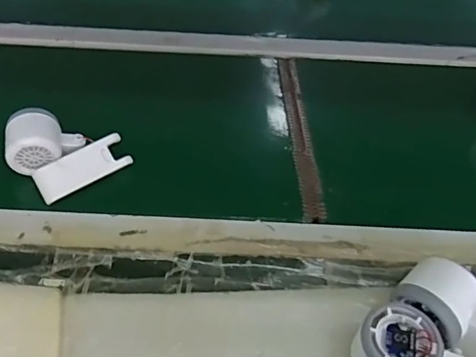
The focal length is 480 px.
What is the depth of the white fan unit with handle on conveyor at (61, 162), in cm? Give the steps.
Endpoints: (4, 158), (132, 158)
True size ~ 14.2 cm
Size in pixels = 132 - 4 = 128 px
Depth = focal length * true size / size in pixels = 480 * 14.2 / 128 = 53.2 cm
